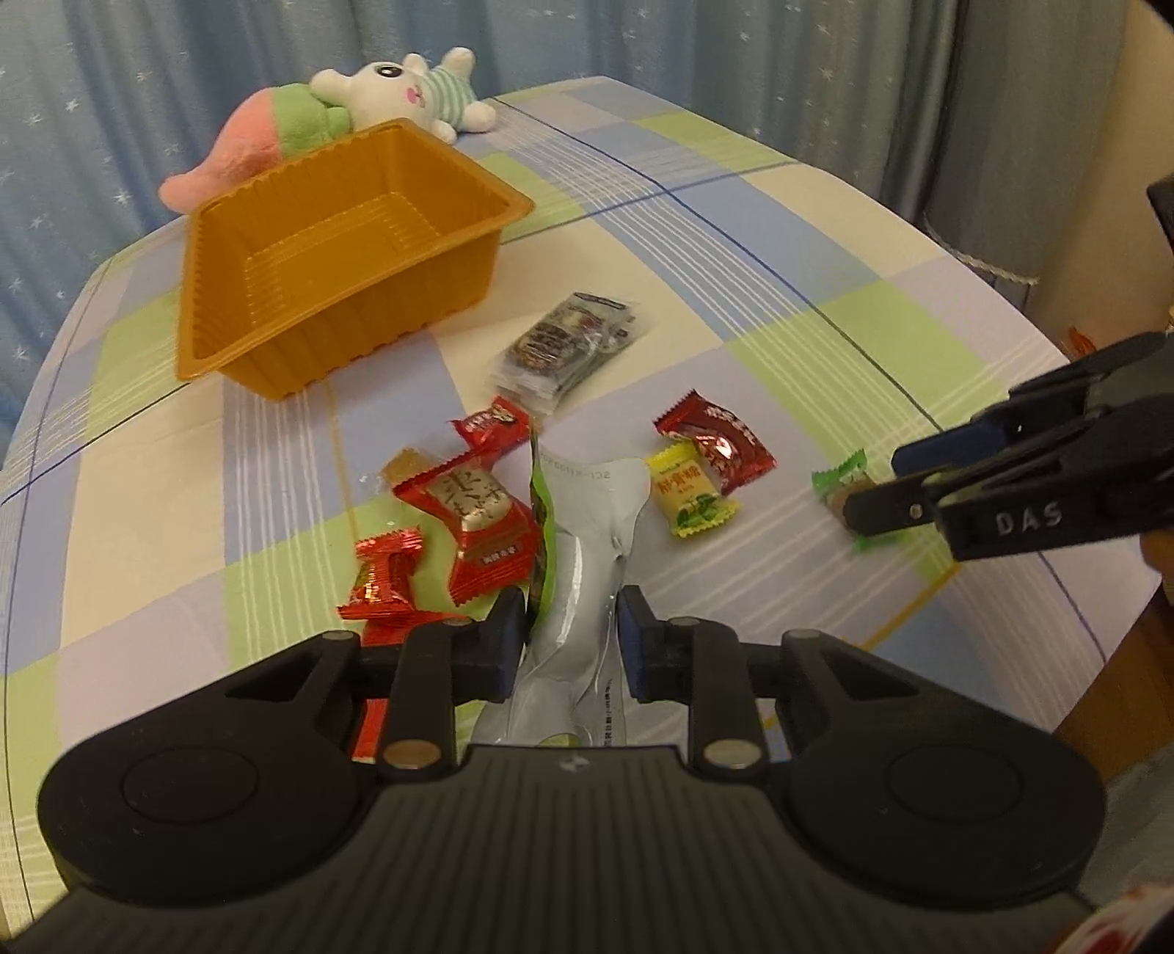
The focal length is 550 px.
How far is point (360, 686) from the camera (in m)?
0.09
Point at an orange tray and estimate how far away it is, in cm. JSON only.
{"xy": [373, 236], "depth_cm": 39.5}
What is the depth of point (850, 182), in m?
1.09
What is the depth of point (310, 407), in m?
0.29
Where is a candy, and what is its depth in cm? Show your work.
Position in the image: (727, 445)
Edge pixels: (677, 404), (754, 479)
Size in pixels = √((754 - 677)² + (479 - 404)²) = 107 px
Real size ≈ 5.0 cm
Distance = focal length · real size / size in pixels = 550 · 5.0 / 107 = 25.7 cm
